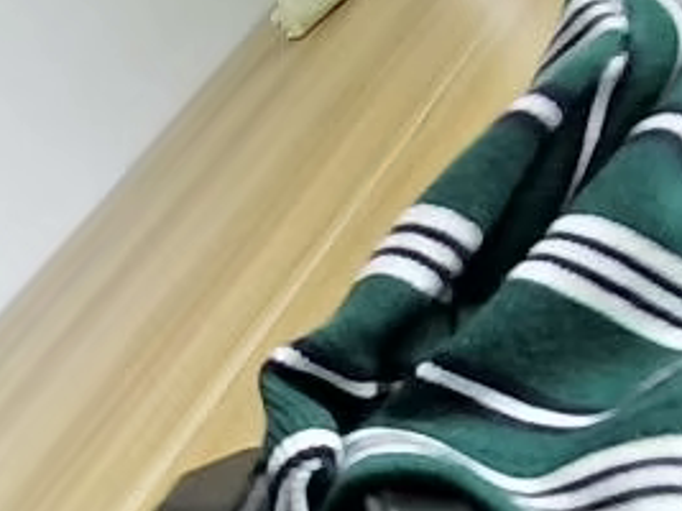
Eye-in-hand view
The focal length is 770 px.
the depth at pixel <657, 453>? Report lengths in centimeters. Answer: About 6.9 cm.
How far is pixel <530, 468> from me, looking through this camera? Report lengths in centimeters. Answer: About 7.7 cm.
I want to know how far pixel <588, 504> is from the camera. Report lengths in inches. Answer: About 2.7 in.
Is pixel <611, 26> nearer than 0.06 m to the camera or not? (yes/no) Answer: No.
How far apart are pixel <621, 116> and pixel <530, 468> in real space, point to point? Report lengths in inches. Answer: About 2.2 in.
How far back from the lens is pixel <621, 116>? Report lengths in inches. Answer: About 4.4 in.
